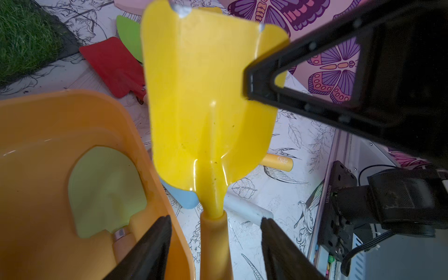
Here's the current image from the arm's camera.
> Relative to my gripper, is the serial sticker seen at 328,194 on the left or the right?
The serial sticker seen at 328,194? right.
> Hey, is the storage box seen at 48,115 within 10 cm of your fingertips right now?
no
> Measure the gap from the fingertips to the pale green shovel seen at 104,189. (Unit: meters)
About 0.164 m.
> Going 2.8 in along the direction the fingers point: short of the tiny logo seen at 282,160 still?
yes
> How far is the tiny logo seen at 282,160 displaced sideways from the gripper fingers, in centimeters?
Close to 12.0 cm right.
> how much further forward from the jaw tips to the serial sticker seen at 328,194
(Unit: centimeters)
I'd say 18.7 cm.
